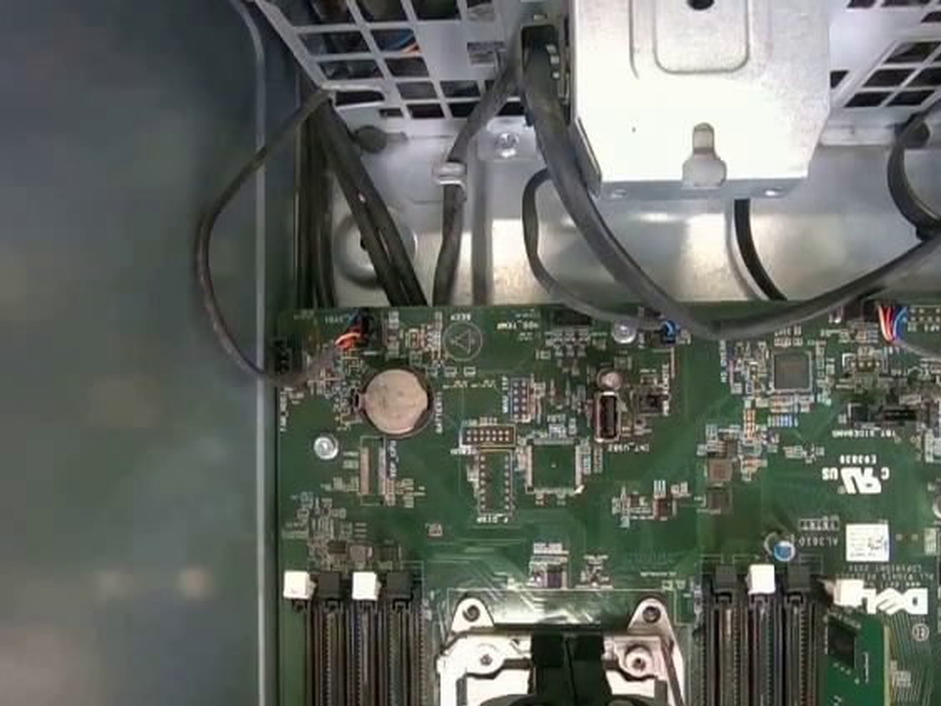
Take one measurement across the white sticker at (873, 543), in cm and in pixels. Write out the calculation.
Physical size ≈ 1.3 cm
Edge pixels: (846, 543), (888, 543)
Size in pixels = 888 - 846 = 42 px
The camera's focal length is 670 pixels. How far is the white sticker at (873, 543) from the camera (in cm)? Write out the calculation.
Distance from the camera = focal length × physical size / size in pixels = 670 × 1.3 / 42 = 20.7 cm
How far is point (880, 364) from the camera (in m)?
0.20
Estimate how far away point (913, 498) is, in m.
0.20
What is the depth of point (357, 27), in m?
0.17
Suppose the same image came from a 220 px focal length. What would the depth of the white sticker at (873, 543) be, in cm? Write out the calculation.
Distance from the camera = focal length × physical size / size in pixels = 220 × 1.3 / 42 = 6.8 cm
